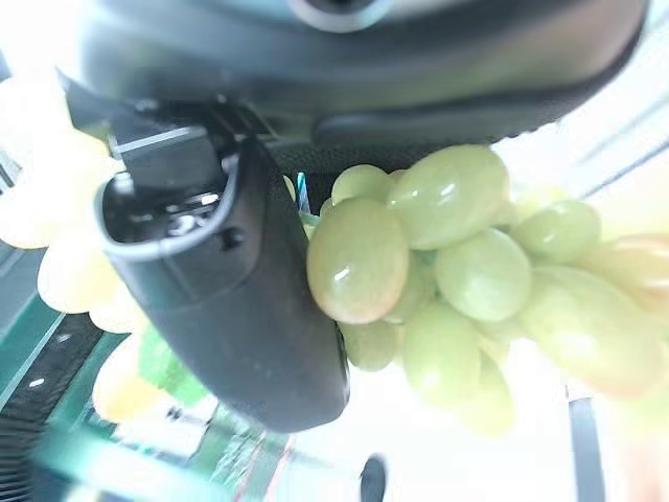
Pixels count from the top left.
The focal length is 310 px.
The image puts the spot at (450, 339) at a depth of 0.07 meters.
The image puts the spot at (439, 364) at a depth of 0.07 meters.
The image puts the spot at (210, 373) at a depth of 0.07 meters.
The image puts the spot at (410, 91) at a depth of 0.05 meters.
